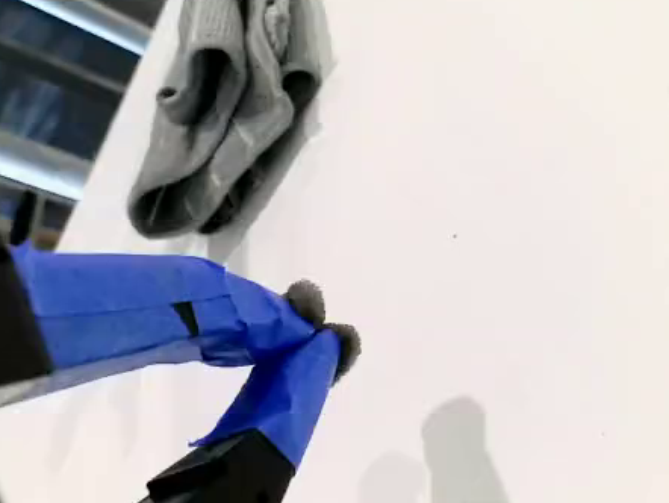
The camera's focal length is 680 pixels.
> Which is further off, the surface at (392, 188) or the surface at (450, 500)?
The surface at (392, 188).
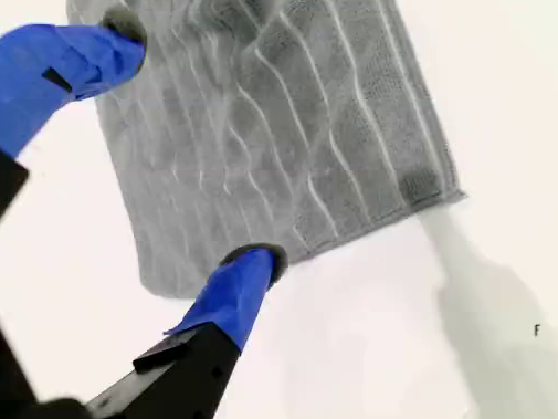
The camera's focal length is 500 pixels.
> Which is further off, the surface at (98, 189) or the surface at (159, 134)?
The surface at (98, 189).
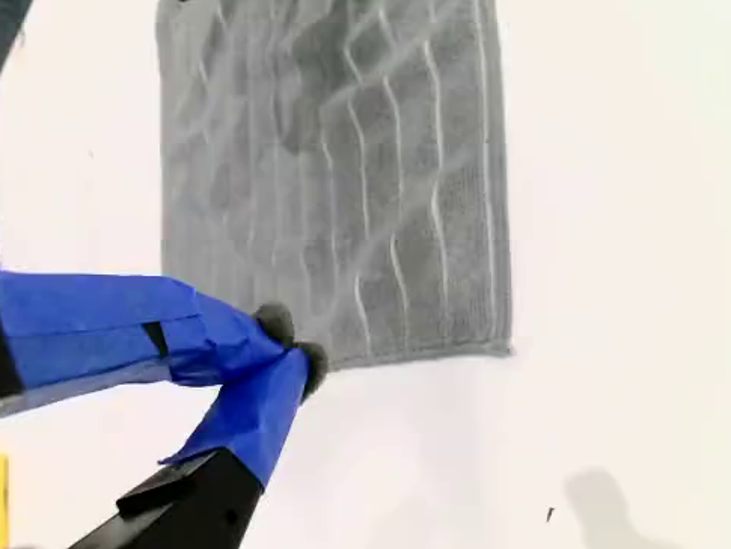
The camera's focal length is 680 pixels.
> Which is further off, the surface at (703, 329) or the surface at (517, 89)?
The surface at (517, 89).
